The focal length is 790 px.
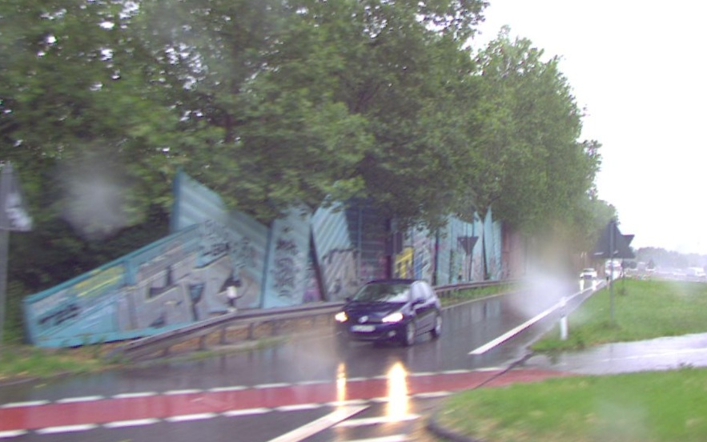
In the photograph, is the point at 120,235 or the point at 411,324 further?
the point at 120,235

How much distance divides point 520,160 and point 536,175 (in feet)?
8.07

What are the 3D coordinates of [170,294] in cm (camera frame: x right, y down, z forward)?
(-407, 156, 1730)

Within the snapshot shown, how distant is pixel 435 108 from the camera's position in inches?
1218

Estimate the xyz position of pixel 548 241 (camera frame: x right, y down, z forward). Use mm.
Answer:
(18980, 1988, 78999)

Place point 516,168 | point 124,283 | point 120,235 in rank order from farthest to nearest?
point 516,168
point 120,235
point 124,283

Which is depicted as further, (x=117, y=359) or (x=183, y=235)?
(x=183, y=235)

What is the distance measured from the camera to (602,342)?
1857 cm

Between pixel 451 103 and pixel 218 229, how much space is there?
563 inches

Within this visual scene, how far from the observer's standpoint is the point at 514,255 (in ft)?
208

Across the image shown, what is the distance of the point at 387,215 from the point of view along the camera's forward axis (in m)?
30.4

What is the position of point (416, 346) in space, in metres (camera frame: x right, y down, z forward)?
(1.36, 2.63, 17.29)

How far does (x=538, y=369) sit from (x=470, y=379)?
1.73 meters

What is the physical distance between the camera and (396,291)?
20506 millimetres

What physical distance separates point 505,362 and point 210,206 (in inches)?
334

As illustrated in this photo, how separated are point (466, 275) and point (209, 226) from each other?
100ft

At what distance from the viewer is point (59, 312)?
1394 centimetres

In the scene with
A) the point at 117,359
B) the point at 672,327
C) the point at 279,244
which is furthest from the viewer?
the point at 279,244

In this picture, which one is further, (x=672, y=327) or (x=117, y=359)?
(x=672, y=327)

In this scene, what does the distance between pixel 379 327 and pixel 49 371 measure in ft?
25.0

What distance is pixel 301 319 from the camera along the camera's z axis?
2404 centimetres

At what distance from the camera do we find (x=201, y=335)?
18.3 m

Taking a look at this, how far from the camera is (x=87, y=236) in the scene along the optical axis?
59.0 feet
